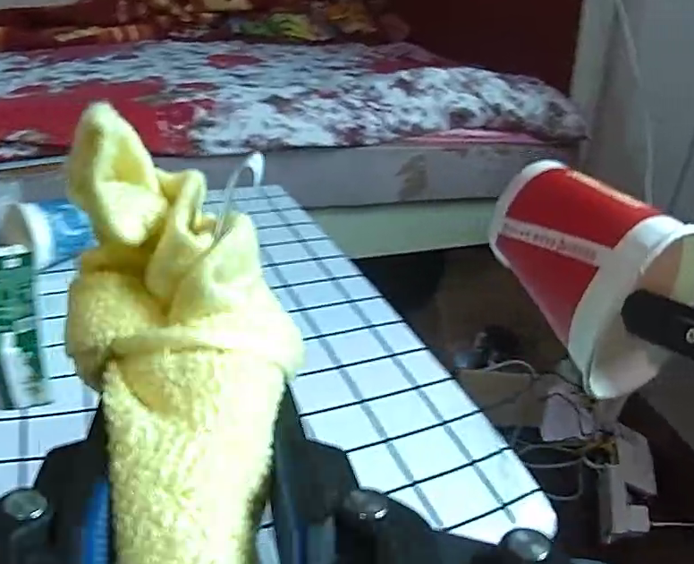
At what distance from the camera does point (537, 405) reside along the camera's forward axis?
3.214ft

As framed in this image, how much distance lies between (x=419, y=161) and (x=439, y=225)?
14.6 centimetres

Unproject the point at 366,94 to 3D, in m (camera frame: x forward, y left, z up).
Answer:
(0.835, -0.040, 0.292)

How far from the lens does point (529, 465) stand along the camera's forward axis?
0.908 metres

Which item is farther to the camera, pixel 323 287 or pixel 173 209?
pixel 323 287

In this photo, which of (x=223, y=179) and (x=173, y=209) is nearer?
(x=173, y=209)

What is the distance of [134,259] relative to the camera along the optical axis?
10.4 cm

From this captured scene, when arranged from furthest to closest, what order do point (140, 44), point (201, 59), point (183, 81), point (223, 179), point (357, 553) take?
point (140, 44)
point (201, 59)
point (183, 81)
point (223, 179)
point (357, 553)

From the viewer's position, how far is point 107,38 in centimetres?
124.6

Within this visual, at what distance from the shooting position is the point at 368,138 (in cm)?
80.5

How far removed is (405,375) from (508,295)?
0.827 meters

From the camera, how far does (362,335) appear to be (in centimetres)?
44.2

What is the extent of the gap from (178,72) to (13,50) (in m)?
0.648

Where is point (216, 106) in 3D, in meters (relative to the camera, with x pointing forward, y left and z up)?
(0.717, 0.173, 0.243)

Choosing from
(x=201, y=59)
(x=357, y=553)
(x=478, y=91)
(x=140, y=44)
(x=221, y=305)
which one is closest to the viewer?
(x=357, y=553)

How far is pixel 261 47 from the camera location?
1259 mm

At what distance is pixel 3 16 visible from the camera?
1.242 m

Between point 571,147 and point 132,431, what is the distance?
1108 millimetres

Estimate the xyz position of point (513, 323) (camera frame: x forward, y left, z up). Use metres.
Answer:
(1.170, -0.373, -0.091)

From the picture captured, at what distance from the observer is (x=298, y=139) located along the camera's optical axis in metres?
0.749

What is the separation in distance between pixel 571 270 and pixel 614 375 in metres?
0.051

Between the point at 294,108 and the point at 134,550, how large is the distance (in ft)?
2.440
